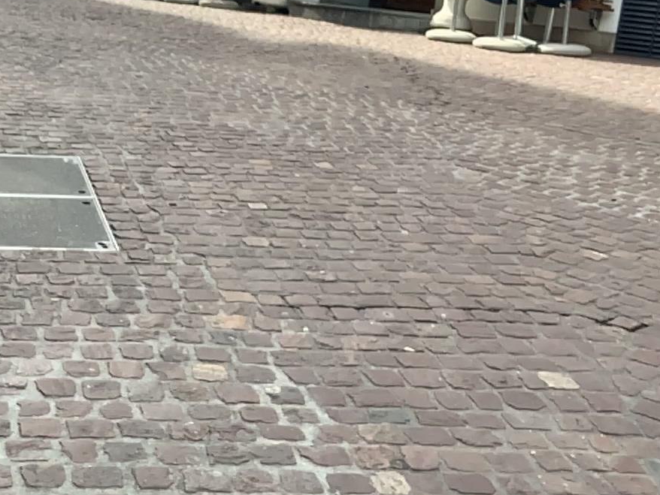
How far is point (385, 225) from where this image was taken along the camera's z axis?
4.62 metres

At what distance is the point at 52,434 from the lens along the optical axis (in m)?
2.64

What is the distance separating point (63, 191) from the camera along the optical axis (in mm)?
4522

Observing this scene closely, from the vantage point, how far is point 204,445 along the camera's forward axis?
271 cm

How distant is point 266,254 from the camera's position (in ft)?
13.5

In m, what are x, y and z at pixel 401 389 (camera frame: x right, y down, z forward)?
(0.18, 0.36, 3.16)

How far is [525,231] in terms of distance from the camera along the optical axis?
188 inches

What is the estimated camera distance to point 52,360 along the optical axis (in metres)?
3.02

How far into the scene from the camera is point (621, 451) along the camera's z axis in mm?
2987

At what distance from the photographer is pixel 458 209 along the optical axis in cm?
497
